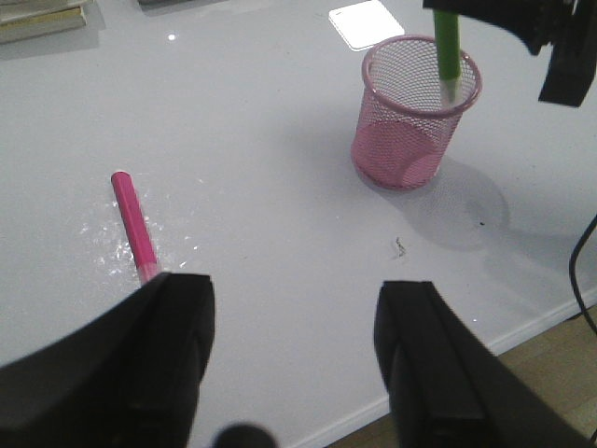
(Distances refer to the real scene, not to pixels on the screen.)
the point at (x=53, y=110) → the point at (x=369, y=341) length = 36.3 centimeters
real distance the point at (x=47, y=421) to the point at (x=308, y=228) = 32.1 centimeters
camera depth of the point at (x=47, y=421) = 6.3 centimeters
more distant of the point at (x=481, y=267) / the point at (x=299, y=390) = the point at (x=481, y=267)
